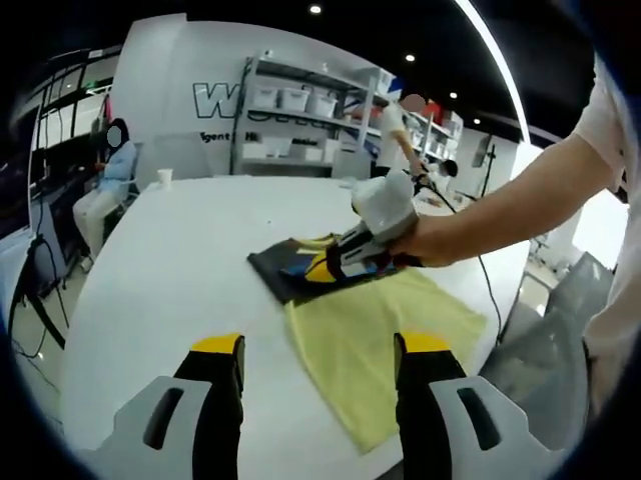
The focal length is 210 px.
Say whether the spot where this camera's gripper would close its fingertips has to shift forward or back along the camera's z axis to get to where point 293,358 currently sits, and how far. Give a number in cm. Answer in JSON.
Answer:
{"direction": "forward", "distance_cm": 11.3}

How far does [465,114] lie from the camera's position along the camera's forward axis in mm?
3927

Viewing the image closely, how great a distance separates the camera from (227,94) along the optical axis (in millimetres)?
1938

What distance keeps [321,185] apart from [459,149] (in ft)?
18.84

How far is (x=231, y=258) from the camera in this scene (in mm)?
399

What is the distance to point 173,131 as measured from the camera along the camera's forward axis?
1.77 meters

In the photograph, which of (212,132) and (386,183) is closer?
(386,183)

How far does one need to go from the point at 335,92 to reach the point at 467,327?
10.894 feet

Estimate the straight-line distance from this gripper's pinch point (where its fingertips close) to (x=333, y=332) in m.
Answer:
0.18

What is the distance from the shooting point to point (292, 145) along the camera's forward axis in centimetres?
260.2

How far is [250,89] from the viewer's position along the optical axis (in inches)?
61.78

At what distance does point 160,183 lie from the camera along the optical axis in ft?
2.25

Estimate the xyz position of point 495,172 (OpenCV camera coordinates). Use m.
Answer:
(4.555, -1.793, 4.116)

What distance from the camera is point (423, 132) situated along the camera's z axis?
332.2 cm

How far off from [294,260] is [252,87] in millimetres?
2086

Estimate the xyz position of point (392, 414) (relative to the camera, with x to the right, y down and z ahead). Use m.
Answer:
(0.079, 0.205, 0.177)

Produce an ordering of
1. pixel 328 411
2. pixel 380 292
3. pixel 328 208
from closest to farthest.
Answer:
pixel 328 411 < pixel 380 292 < pixel 328 208

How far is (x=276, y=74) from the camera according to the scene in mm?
1988

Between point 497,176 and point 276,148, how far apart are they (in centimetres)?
548.5

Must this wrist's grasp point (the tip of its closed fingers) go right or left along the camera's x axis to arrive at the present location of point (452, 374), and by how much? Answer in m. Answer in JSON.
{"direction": "right", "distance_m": 0.054}

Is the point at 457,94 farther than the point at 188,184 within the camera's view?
Yes

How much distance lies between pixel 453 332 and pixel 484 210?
0.23 m

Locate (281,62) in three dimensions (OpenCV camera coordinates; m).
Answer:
(-0.436, -1.814, 1.585)

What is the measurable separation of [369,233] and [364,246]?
0.03 metres

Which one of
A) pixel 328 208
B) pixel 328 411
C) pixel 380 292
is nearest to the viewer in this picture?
pixel 328 411

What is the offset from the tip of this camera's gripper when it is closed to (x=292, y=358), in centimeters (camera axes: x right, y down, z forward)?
(-3.7, 10.0, 11.3)

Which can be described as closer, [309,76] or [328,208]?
[328,208]
